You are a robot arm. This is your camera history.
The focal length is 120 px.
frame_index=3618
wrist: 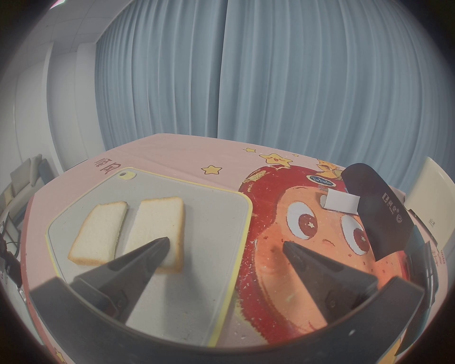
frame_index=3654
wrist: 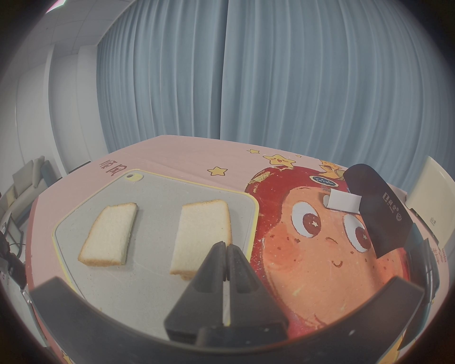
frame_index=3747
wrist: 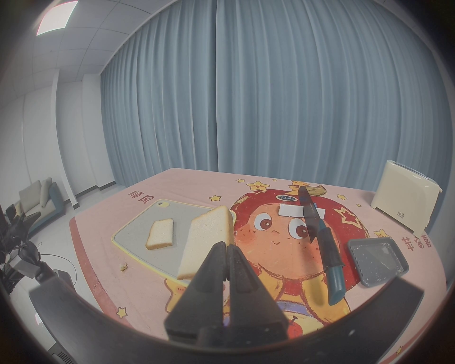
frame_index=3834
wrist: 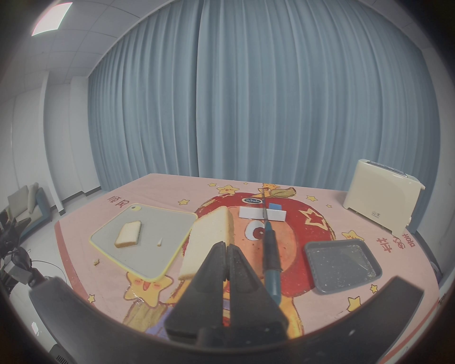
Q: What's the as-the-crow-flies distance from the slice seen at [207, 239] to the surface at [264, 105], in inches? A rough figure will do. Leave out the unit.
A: 39
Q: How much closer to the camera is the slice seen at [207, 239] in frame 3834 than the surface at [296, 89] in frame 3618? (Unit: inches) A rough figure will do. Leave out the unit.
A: 19
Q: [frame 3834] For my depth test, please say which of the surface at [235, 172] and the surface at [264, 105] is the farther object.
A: surface at [235, 172]
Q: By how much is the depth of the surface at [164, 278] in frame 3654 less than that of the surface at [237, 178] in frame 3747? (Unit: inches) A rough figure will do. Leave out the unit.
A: 18
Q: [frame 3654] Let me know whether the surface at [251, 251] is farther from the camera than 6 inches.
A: Nope
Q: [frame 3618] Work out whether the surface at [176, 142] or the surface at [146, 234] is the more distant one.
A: surface at [176, 142]
